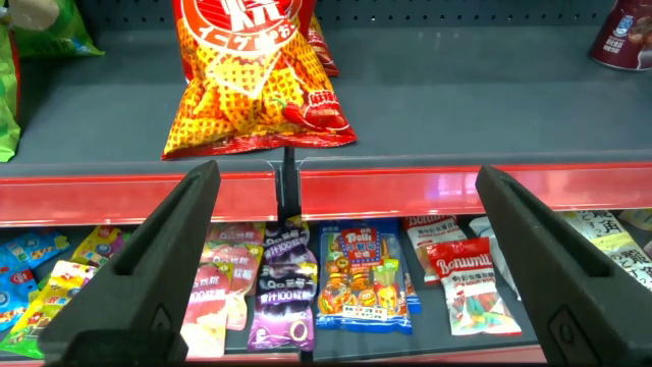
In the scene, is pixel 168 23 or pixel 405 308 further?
pixel 405 308

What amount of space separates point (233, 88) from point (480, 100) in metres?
0.247

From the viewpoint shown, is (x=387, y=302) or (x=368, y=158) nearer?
(x=368, y=158)

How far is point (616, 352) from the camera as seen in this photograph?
0.065 meters

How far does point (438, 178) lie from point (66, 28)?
43.6 cm

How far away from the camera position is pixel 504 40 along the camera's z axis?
445 millimetres

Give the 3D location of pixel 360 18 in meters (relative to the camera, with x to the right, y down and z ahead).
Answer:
(0.052, -0.238, 0.458)

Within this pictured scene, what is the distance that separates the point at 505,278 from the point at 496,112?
0.438 m

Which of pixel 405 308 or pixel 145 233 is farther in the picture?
pixel 405 308

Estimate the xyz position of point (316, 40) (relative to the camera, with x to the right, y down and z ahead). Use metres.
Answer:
(-0.007, -0.157, 0.345)

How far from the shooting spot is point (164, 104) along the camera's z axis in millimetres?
326

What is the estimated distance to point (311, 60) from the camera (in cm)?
26.9

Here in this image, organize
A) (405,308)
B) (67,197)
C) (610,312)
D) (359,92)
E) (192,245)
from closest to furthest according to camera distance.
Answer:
(610,312)
(192,245)
(67,197)
(359,92)
(405,308)

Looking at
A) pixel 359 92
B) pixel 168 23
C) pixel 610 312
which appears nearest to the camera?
pixel 610 312

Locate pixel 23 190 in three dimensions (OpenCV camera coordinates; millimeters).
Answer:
(-231, -1, 258)

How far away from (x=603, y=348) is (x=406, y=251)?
63.9 centimetres

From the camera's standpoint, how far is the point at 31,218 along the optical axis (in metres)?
0.266

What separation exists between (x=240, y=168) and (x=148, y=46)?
0.907 feet

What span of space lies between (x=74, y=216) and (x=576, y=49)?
591mm

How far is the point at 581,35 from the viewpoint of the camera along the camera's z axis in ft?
1.513

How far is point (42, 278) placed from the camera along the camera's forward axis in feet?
1.991

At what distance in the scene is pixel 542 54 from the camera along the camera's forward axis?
0.417m

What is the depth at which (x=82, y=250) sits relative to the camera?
2.003 ft
